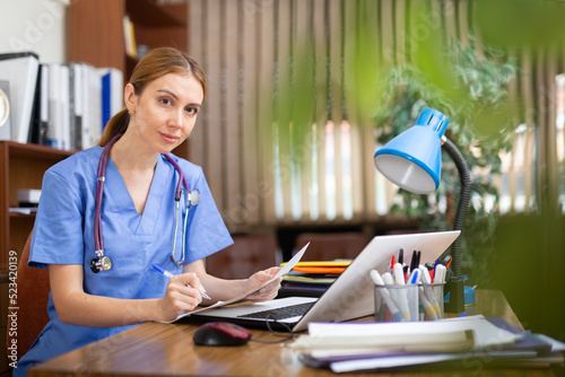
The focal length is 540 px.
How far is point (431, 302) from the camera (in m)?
0.836
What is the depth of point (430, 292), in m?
0.843
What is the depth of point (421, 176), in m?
0.916
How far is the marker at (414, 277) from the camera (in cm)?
81.2
